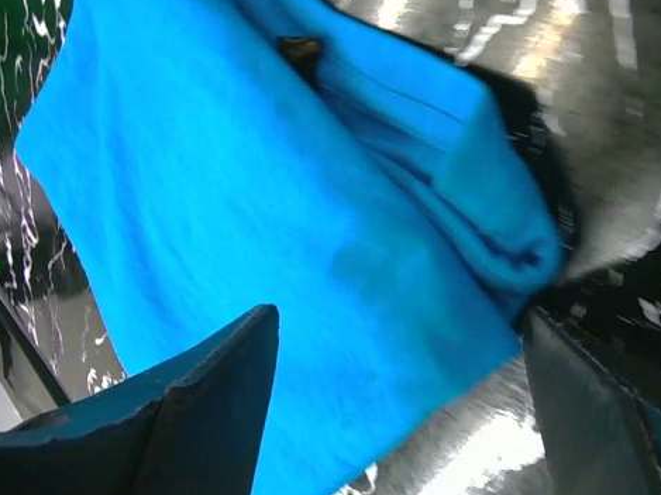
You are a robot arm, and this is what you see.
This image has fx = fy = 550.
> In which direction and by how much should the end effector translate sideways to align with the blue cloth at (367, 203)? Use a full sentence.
To line the gripper up with the blue cloth at (367, 203), it needs to move 0.8 cm to the left.
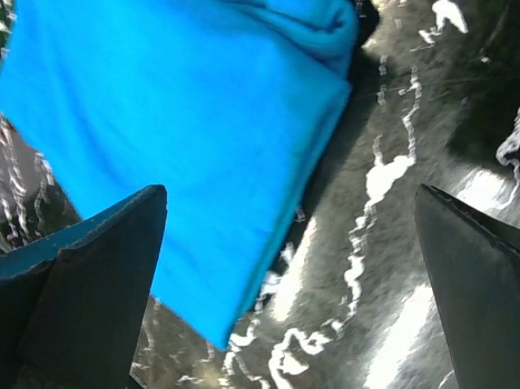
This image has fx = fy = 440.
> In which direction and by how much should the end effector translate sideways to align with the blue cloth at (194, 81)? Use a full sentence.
To line the gripper up with the blue cloth at (194, 81), it needs to move 4.1 cm to the left.
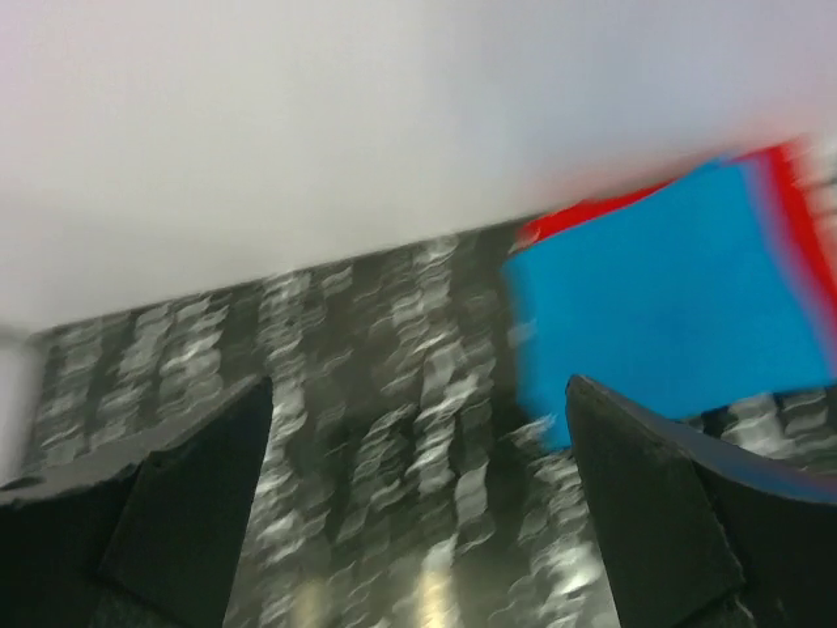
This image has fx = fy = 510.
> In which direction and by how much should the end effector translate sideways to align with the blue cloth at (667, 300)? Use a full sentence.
To line the gripper up with the blue cloth at (667, 300), it needs to move 22.0 cm to the right.
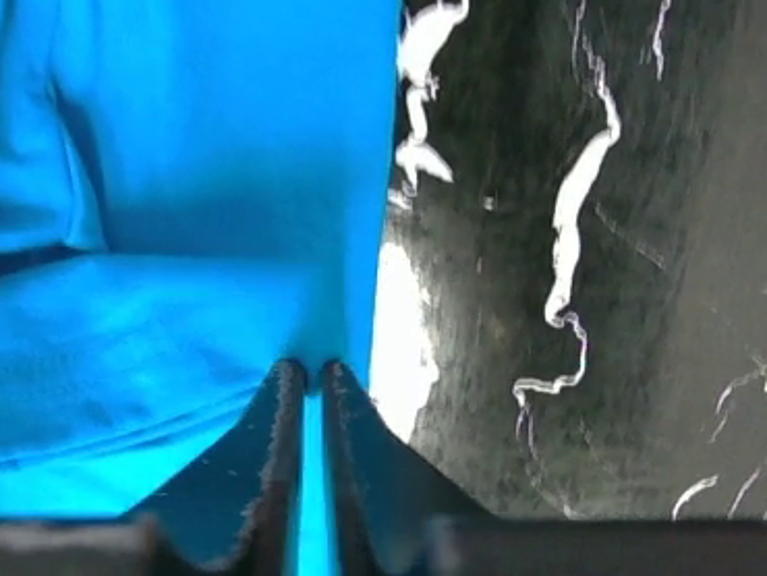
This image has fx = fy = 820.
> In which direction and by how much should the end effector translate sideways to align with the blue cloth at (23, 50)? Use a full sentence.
To line the gripper up with the blue cloth at (23, 50), it needs to move 6.0 cm to the left.
